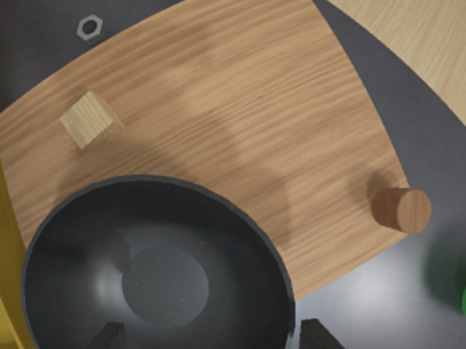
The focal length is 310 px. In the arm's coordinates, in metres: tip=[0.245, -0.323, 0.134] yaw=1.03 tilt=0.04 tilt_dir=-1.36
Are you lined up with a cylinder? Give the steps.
Cylinder: pixel (401, 209)
Spot straight below the gripper: (214, 293)
Error right in the image ≈ 0.118 m
Error up in the image ≈ 0.058 m
Image right, in the arm's axes = (cos(yaw), sin(yaw)) = (cos(1.03), sin(1.03)) = (0.515, 0.857)
Image up, in the arm's axes = (-sin(yaw), cos(yaw)) = (-0.857, 0.515)
Move = error right × image right + error up × image up = 0.118 × (0.515, 0.857) + 0.058 × (-0.857, 0.515) = (0.011, 0.131) m
Goal = tip + move = (0.245, -0.323) + (0.011, 0.131) = (0.256, -0.192) m
Length of the move = √(0.011² + 0.131²) = 0.131 m
Lined up (within 0.02 m)? 0.131 ≥ 0.02, so no
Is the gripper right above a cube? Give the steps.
Cube: pixel (92, 123)
Spot straight below the gripper: (214, 293)
Error right in the image ≈ -0.073 m
Error up in the image ≈ 0.114 m
Image right, in the arm's axes = (cos(yaw), sin(yaw)) = (cos(1.03), sin(1.03)) = (0.515, 0.857)
Image up, in the arm's axes = (-sin(yaw), cos(yaw)) = (-0.857, 0.515)
Move = error right × image right + error up × image up = -0.073 × (0.515, 0.857) + 0.114 × (-0.857, 0.515) = (-0.135, -0.004) m
Goal = tip + move = (0.245, -0.323) + (-0.135, -0.004) = (0.110, -0.327) m
Length of the move = √((-0.135)² + (-0.004)²) = 0.135 m
Lined up (within 0.02 m)? 0.135 ≥ 0.02, so no
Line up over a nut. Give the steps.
Nut: pixel (88, 25)
Spot straight below the gripper: (214, 293)
Error right in the image ≈ -0.092 m
Error up in the image ≈ 0.198 m
Image right, in the arm's axes = (cos(yaw), sin(yaw)) = (cos(1.03), sin(1.03)) = (0.515, 0.857)
Image up, in the arm's axes = (-sin(yaw), cos(yaw)) = (-0.857, 0.515)
Move = error right × image right + error up × image up = -0.092 × (0.515, 0.857) + 0.198 × (-0.857, 0.515) = (-0.217, 0.023) m
Goal = tip + move = (0.245, -0.323) + (-0.217, 0.023) = (0.028, -0.300) m
Length of the move = √((-0.217)² + 0.023²) = 0.218 m
Lined up already (within 0.02 m)? 0.218 ≥ 0.02, so no
